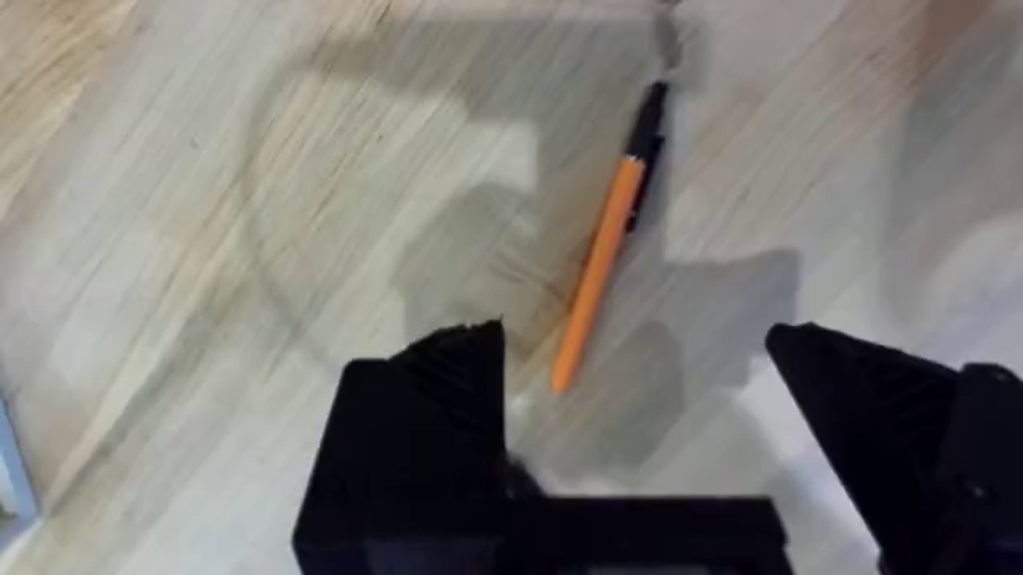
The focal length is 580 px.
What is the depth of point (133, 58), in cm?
25.1
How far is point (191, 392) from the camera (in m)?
0.289
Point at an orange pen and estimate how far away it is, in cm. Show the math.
Pixel: (630, 182)
Opposite edges: (557, 390), (665, 84)
Size in pixels = √((665 - 557)² + (390 - 84)²) = 324 px
Physical size ≈ 14.5 cm
Distance = focal length × physical size / size in pixels = 580 × 14.5 / 324 = 26.0 cm
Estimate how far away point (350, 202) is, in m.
0.265
